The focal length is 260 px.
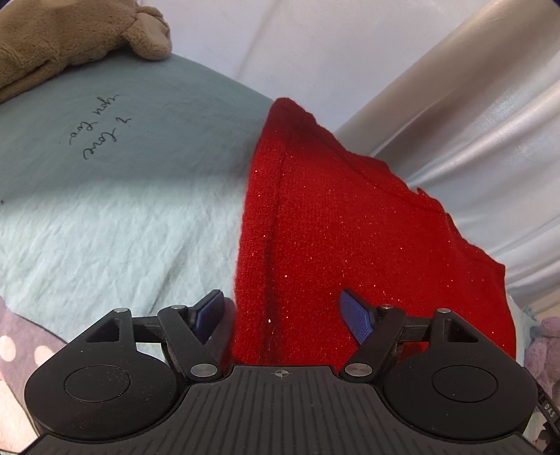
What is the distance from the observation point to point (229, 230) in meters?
0.19

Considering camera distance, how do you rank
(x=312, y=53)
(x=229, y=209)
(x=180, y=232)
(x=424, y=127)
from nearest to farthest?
(x=180, y=232)
(x=229, y=209)
(x=312, y=53)
(x=424, y=127)

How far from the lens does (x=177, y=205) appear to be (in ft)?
0.59

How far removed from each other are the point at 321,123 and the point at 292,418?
379mm

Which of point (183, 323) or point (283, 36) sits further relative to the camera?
point (283, 36)

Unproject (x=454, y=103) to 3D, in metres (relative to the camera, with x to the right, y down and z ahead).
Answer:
(0.237, -0.176, 0.272)

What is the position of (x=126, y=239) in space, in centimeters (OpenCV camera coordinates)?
(-10.1, 0.5, 15.0)

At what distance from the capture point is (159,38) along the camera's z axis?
0.789 ft

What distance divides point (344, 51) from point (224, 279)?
301mm

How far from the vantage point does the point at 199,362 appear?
6.4 centimetres

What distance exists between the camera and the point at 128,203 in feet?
0.53

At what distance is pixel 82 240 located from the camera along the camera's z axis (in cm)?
13.3

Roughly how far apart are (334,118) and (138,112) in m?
0.27

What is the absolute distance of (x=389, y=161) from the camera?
389 millimetres

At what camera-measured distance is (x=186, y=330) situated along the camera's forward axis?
0.264 feet

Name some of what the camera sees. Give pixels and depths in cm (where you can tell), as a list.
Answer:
- small red knitted garment [350, 238]
- brown plush toy [70, 42]
- pale teal bedsheet [123, 217]: 15.5 cm

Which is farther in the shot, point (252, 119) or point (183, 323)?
point (252, 119)

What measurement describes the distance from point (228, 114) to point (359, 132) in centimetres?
19.8
